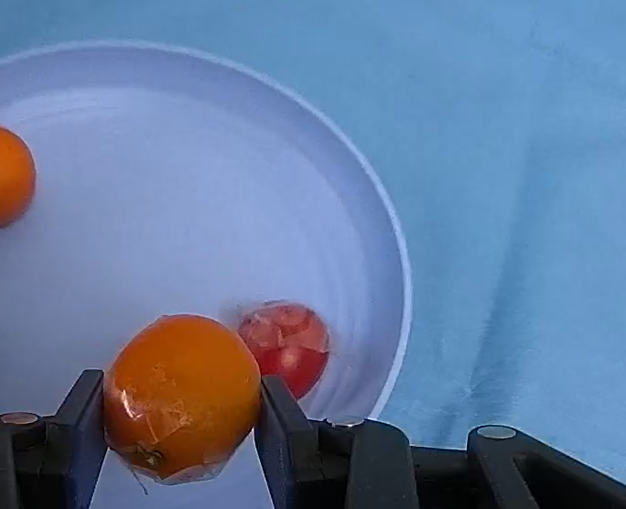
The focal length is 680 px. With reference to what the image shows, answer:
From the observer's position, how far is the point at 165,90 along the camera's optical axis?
0.864 feet

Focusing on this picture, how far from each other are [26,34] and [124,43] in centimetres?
6.8

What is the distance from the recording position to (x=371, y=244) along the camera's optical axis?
0.776 ft

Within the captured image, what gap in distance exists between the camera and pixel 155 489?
0.602ft

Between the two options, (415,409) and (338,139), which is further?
(338,139)

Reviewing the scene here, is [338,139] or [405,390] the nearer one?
[405,390]

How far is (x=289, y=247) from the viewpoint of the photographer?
0.241m

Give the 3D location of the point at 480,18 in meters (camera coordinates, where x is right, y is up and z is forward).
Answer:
(0.098, 0.130, 0.362)

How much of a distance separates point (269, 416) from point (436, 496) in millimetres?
39

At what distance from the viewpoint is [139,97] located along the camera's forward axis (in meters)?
0.262

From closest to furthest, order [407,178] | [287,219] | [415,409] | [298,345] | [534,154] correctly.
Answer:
[298,345]
[415,409]
[287,219]
[407,178]
[534,154]

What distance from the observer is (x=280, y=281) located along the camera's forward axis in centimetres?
23.3

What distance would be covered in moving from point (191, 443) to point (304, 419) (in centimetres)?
2.3

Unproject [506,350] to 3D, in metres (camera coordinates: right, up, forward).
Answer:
(0.072, -0.035, 0.243)

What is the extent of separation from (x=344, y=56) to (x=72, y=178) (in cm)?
14.9

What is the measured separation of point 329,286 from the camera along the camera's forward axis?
0.765 ft

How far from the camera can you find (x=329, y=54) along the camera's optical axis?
12.64 inches

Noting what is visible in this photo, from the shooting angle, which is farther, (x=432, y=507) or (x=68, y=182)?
(x=68, y=182)

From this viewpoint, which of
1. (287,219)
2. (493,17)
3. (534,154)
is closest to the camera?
(287,219)

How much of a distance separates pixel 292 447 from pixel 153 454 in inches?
1.21

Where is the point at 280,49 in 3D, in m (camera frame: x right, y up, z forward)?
(-0.014, 0.097, 0.316)

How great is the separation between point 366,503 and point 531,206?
0.765 feet

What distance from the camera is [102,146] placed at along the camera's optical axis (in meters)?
0.250
